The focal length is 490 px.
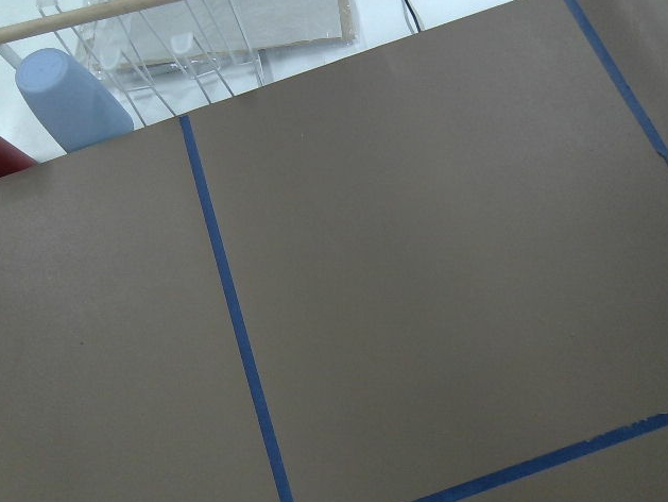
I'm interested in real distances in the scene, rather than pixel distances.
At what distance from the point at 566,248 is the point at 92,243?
0.43 metres

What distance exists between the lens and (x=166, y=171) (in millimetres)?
480

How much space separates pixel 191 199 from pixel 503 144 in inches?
11.63

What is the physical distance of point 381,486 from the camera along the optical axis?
382mm

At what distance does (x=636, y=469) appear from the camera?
36.8cm

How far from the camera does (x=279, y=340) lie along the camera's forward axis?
422 millimetres

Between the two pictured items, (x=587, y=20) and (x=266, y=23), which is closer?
(x=587, y=20)

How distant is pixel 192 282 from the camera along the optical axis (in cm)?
44.5

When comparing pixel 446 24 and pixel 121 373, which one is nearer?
pixel 121 373

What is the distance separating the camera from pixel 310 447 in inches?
15.55

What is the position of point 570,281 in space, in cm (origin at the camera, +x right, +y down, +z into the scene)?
(19.8, 2.5, 41.3)

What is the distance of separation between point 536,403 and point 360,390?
139 mm

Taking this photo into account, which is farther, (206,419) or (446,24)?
(446,24)

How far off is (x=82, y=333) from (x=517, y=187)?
0.41m

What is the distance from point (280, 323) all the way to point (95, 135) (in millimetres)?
277

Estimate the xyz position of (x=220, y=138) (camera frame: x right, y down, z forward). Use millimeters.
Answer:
(-111, -110, 484)

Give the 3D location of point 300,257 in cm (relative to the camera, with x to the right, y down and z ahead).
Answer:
(-3.0, 0.6, 44.2)

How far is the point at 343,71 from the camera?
49.3cm

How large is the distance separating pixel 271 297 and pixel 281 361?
0.184 ft

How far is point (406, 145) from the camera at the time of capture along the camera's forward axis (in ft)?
1.52

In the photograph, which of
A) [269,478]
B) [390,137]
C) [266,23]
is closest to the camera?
[269,478]

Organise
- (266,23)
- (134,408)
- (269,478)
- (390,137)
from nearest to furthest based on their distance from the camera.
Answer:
1. (269,478)
2. (134,408)
3. (390,137)
4. (266,23)

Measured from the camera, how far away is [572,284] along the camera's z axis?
41.2cm
